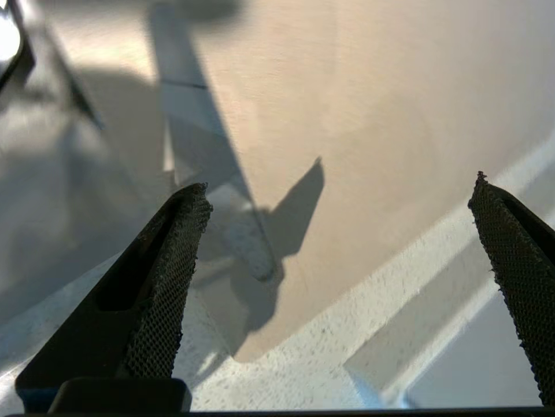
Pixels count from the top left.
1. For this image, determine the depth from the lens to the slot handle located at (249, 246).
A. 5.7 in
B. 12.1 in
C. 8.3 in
C
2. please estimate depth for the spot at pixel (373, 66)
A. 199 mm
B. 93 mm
A
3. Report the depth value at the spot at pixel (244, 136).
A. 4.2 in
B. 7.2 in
B
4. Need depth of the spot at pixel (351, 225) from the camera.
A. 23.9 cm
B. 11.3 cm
A
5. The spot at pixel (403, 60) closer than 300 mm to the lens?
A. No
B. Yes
B
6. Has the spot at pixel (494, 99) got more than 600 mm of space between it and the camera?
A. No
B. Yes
A
